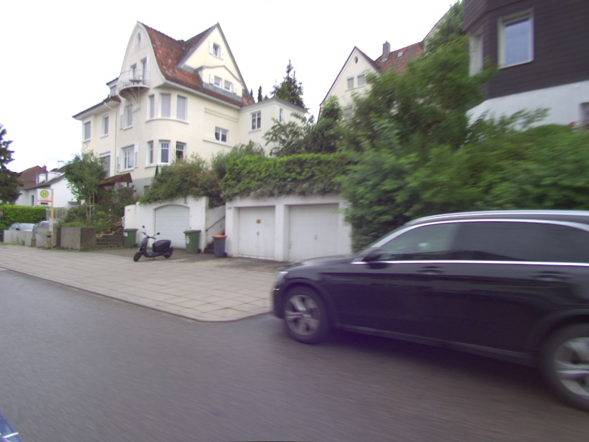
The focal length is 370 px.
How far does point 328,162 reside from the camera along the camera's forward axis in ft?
43.1

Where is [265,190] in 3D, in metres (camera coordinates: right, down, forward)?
(-1.13, -1.15, 14.22)

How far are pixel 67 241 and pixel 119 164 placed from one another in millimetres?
8799

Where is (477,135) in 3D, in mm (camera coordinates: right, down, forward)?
(4873, -2224, 10137)

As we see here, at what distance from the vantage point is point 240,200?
1555cm

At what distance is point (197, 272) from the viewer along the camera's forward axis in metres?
10.7

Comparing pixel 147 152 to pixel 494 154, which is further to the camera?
pixel 147 152

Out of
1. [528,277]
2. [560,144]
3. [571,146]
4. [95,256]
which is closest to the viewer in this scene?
[528,277]

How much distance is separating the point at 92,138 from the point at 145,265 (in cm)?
2224

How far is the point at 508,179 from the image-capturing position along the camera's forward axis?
7.09 m

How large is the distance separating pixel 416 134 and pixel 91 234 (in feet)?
56.7

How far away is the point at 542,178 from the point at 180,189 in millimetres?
15270

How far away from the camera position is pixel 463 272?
11.6ft

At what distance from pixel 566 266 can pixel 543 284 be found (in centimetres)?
22

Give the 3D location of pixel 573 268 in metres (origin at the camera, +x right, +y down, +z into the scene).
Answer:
(2.24, 0.37, 3.11)

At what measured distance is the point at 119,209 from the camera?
21829 mm

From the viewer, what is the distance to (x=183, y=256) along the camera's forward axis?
15306 millimetres

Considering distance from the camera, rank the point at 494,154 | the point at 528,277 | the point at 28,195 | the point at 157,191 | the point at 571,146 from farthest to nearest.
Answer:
the point at 28,195 > the point at 157,191 > the point at 494,154 > the point at 571,146 > the point at 528,277

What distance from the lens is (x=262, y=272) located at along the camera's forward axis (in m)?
10.7

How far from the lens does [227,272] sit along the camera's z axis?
10858 mm

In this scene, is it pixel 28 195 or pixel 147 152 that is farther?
pixel 28 195

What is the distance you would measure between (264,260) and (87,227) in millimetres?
11405
